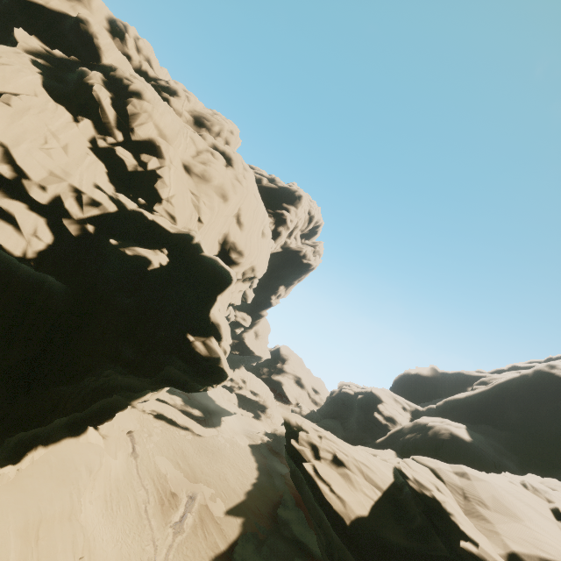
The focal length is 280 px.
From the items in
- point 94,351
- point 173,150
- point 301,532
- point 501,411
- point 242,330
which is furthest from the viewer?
point 242,330

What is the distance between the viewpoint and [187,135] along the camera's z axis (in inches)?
1013

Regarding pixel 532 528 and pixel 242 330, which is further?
pixel 242 330

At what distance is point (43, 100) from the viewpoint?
16.4 meters

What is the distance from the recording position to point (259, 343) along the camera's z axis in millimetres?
71312

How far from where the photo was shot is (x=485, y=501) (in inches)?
571

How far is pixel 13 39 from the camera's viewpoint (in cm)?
2227

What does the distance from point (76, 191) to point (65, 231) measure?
2124 mm

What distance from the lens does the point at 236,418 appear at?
190 ft

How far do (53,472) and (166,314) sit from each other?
19962 mm

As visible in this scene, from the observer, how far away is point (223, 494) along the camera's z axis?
33.9m

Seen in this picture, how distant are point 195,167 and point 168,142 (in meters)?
2.76

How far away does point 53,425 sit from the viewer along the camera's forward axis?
71.8 ft

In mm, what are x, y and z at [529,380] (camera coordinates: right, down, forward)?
(38508, 15498, 43312)

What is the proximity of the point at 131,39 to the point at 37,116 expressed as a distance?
28403 millimetres

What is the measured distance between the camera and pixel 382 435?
153 feet

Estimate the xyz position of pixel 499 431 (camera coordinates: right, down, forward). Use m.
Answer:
(31.09, 21.50, 39.88)

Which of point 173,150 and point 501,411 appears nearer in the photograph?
point 173,150

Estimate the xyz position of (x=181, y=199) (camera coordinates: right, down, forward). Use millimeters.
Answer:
(-6584, -5366, 18562)

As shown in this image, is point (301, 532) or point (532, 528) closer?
point (532, 528)

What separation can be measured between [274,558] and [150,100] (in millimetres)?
43765

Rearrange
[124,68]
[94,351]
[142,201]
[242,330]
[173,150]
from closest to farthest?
1. [94,351]
2. [142,201]
3. [173,150]
4. [124,68]
5. [242,330]

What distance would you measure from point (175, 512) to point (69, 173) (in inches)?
1302
